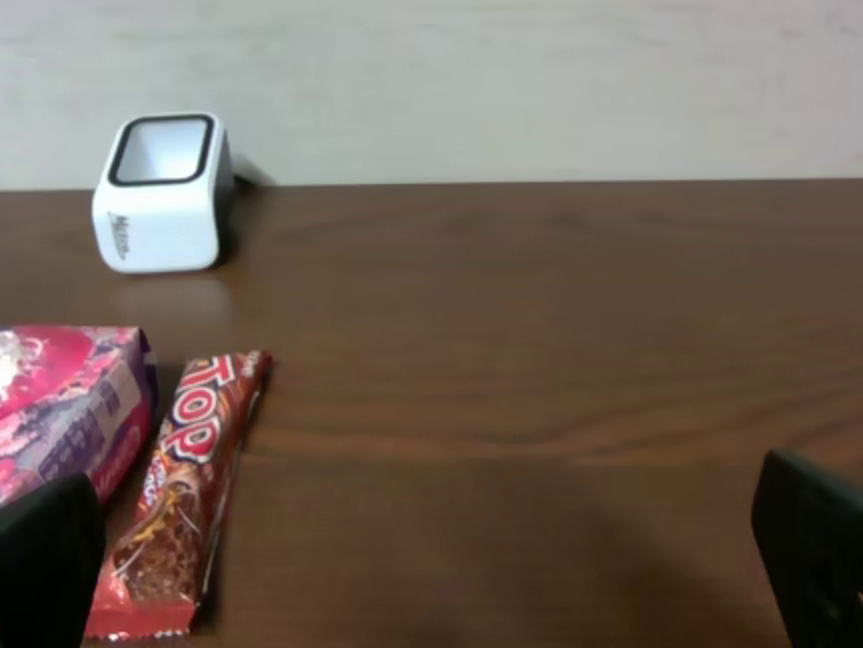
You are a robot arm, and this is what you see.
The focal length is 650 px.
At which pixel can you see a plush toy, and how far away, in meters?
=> Not in view.
Give a pixel on a red-orange chocolate bar, and its distance along the optical axis in meters.
=> <182, 495>, 0.273 m
